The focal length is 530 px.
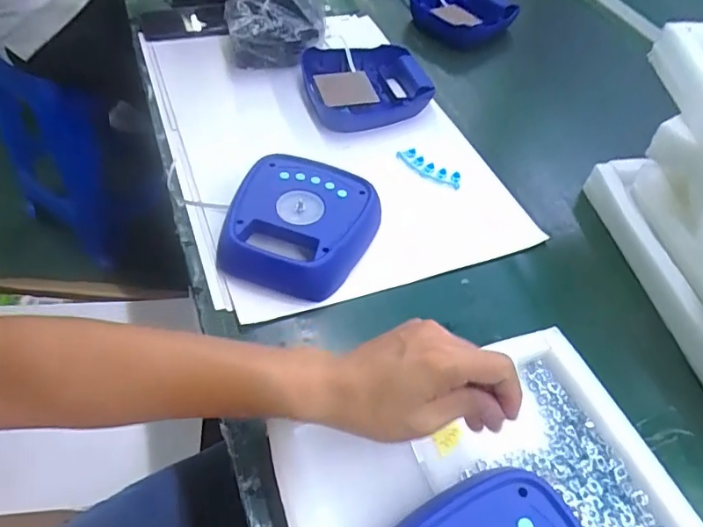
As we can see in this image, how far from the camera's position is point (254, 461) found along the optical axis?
44.3 cm

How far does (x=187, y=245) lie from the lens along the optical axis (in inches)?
22.91

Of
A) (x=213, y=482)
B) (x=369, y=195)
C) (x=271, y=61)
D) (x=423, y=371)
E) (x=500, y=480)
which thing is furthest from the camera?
(x=271, y=61)

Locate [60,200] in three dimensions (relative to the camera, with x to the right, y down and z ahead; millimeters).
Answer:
(-783, -169, 1413)

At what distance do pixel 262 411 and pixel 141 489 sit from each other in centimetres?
31.2

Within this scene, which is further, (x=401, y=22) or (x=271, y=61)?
(x=401, y=22)

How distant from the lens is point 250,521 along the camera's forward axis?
1.371 ft

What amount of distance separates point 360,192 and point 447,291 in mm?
147

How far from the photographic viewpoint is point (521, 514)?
38.1 cm

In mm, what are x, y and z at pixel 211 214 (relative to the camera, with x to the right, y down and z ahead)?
(-167, -58, 629)

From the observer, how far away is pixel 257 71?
86.8 cm

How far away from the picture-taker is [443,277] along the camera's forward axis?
0.581 meters

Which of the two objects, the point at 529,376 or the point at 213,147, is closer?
the point at 529,376

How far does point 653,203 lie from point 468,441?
411mm

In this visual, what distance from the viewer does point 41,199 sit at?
1.434m

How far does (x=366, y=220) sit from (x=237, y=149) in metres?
0.685

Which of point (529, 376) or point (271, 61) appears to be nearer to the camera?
point (529, 376)

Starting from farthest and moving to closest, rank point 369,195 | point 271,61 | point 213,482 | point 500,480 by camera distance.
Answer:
1. point 271,61
2. point 213,482
3. point 369,195
4. point 500,480

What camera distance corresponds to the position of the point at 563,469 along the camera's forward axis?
438 mm

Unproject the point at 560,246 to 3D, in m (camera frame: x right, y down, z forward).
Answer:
(0.254, -0.021, 0.640)

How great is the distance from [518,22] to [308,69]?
0.542 meters

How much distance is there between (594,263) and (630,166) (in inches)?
5.91

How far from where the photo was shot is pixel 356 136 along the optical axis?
0.756 meters
